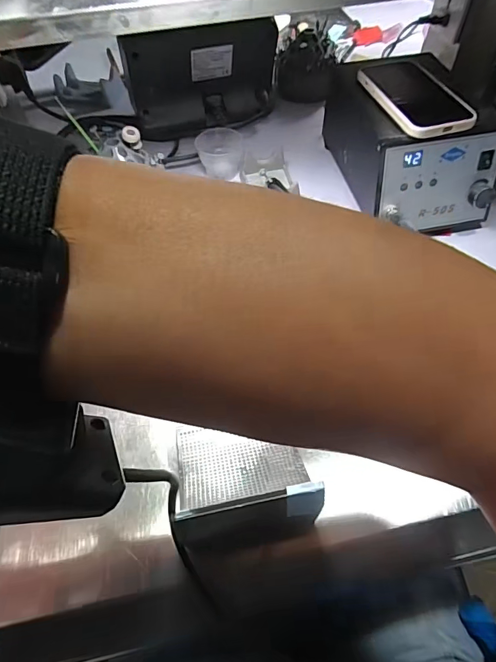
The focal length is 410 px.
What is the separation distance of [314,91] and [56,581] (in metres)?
0.719

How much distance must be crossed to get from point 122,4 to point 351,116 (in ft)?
0.976

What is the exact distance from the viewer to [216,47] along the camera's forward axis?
57.1 cm

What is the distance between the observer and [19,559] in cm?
31.2

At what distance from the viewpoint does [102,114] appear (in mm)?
654

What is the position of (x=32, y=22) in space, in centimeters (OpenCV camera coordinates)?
(-16.6, -23.8, 31.4)

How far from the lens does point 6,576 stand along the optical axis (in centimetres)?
30.3

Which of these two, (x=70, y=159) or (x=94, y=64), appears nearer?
(x=70, y=159)

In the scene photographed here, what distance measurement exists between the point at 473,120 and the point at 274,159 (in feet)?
0.792

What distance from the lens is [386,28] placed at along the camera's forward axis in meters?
0.869

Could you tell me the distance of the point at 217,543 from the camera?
0.326 m

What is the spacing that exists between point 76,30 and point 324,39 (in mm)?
496

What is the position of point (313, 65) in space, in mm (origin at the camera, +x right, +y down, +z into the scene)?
(105, -423, 650)

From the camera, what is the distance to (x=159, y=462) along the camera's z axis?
350 millimetres

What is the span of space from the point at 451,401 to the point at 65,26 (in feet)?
1.273

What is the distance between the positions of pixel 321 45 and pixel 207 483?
69.0 cm

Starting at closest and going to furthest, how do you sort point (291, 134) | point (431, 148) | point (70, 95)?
1. point (431, 148)
2. point (291, 134)
3. point (70, 95)

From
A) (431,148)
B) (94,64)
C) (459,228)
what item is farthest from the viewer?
(94,64)

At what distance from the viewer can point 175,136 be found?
636 mm

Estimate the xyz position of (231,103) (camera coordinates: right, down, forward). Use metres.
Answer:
(-0.025, -0.357, 0.640)

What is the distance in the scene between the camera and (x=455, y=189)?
466 millimetres

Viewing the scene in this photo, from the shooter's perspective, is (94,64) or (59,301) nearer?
(59,301)

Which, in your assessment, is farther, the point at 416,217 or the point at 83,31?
the point at 416,217
